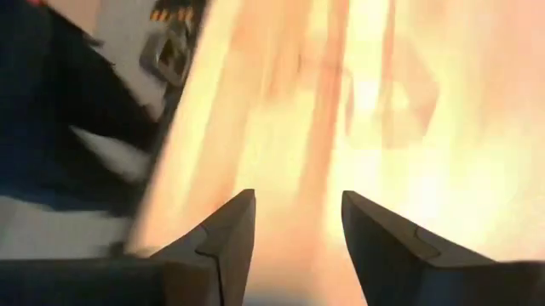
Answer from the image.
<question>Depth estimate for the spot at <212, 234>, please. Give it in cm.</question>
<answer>Approximately 6.8cm</answer>
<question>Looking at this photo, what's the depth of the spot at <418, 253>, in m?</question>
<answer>Approximately 0.062m</answer>
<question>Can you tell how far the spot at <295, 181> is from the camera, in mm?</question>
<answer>Approximately 252mm</answer>
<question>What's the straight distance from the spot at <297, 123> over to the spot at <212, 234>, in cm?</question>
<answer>Approximately 20.9cm</answer>
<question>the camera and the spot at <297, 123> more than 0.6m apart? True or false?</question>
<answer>False</answer>
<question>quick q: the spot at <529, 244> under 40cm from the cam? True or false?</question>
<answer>True</answer>
